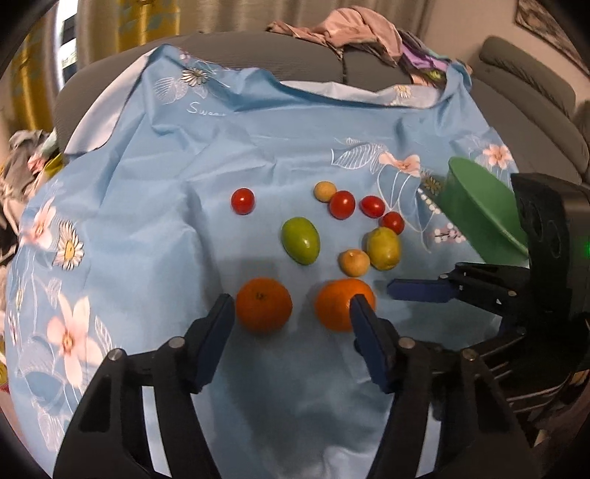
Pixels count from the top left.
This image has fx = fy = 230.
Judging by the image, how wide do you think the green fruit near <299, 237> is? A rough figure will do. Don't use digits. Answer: Three centimetres
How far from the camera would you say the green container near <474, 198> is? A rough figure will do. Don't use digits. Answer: Twenty centimetres
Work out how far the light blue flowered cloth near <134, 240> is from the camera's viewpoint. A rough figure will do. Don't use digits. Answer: Seventeen centimetres
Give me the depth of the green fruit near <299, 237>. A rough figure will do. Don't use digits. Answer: Twenty centimetres
